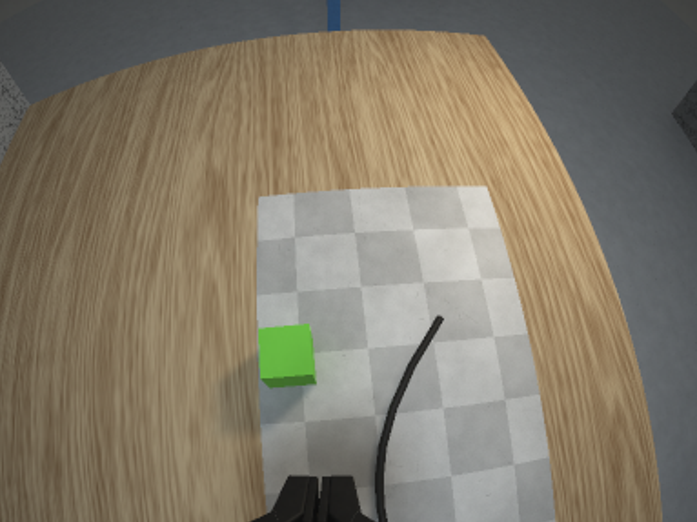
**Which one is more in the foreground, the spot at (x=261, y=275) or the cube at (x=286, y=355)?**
The cube at (x=286, y=355).

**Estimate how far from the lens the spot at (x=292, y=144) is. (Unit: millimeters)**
418 mm.

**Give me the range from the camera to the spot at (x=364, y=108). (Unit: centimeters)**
45.0 cm.

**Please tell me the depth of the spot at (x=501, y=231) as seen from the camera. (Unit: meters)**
0.370 m.

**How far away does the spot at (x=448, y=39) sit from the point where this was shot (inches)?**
21.5 in.

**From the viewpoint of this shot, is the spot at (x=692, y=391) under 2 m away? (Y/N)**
Y.

